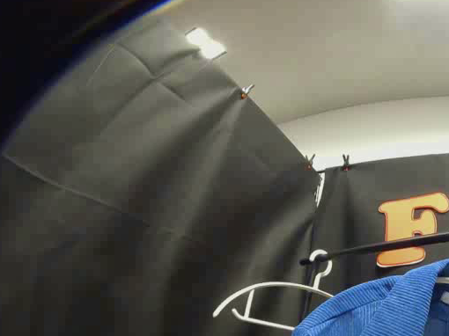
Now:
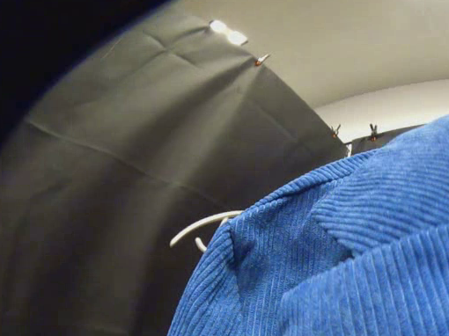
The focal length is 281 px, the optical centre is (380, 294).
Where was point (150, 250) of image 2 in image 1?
[163, 297]
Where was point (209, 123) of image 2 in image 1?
[202, 168]
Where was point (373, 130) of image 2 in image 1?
[346, 161]
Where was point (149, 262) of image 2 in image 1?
[163, 309]
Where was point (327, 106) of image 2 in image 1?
[299, 122]
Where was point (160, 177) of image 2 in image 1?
[165, 227]
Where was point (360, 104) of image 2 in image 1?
[333, 123]
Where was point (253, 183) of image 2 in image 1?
[242, 221]
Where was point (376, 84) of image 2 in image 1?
[345, 100]
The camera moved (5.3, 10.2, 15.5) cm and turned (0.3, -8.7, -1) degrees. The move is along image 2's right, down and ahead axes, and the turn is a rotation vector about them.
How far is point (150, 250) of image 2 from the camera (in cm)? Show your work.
In image 1: (163, 297)
Lens distortion: too large to triangulate
Depth: about 42.6 cm
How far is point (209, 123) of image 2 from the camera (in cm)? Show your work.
In image 1: (202, 168)
Lens distortion: too large to triangulate
Depth: about 48.6 cm
